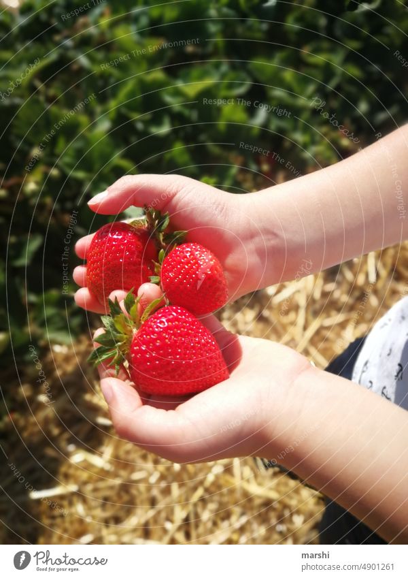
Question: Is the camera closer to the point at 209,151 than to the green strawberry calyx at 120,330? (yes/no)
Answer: no

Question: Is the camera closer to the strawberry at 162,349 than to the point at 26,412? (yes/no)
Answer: yes

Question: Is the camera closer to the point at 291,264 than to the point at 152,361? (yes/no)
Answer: no

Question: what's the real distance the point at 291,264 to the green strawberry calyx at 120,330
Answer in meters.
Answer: roughly 0.102 meters

